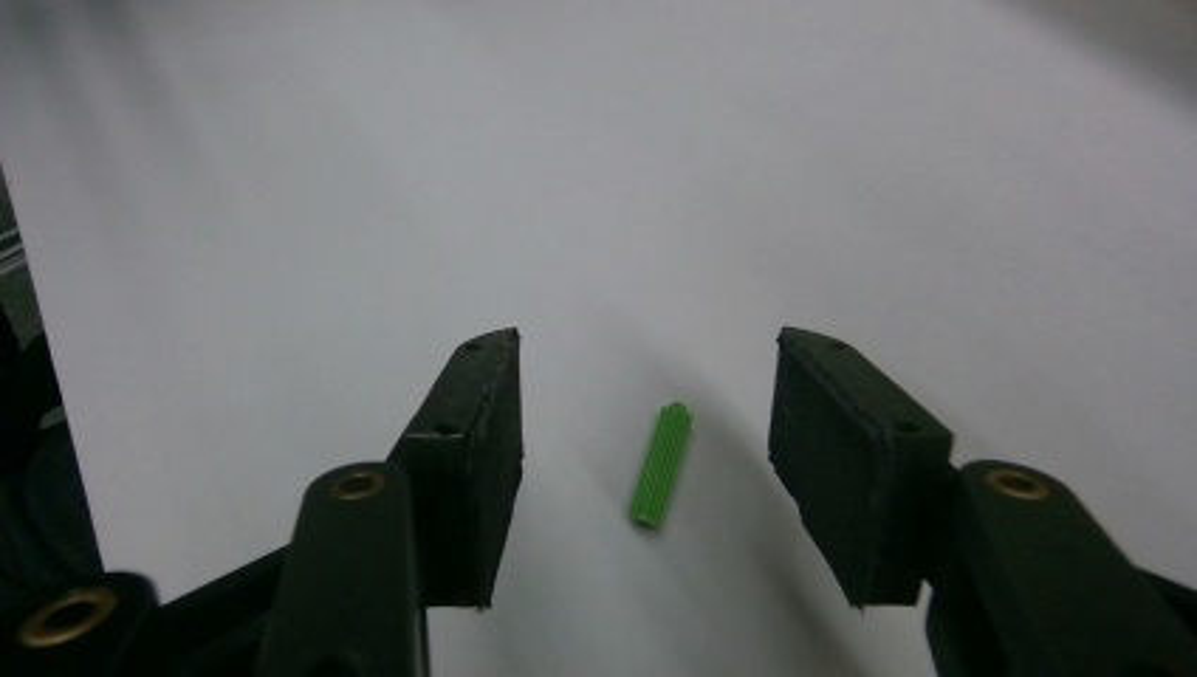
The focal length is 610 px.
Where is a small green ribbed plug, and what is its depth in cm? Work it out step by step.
Location: (664, 466)
Edges: (642, 527), (682, 403)
Span in the image = sqrt((682 - 642)^2 + (527 - 403)^2) = 130 px
Physical span ≈ 2.6 cm
Depth = focal length * physical span / span in the image = 610 * 2.6 / 130 = 12.2 cm
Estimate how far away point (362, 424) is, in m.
0.138
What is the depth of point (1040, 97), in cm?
15.5
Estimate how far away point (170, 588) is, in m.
0.127
